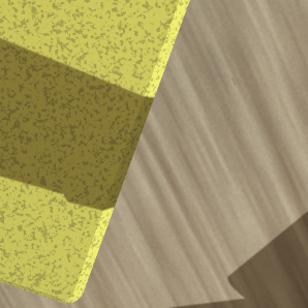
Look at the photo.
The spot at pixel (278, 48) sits 155 mm from the camera.
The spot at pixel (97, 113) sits 123 mm from the camera.
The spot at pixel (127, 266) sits 170 mm from the camera.
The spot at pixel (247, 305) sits 174 mm from the camera.
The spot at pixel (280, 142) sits 161 mm from the camera.
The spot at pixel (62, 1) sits 117 mm from the camera.
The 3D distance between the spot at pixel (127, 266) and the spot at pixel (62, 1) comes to 79 mm.
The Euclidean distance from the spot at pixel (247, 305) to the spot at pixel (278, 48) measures 68 mm.
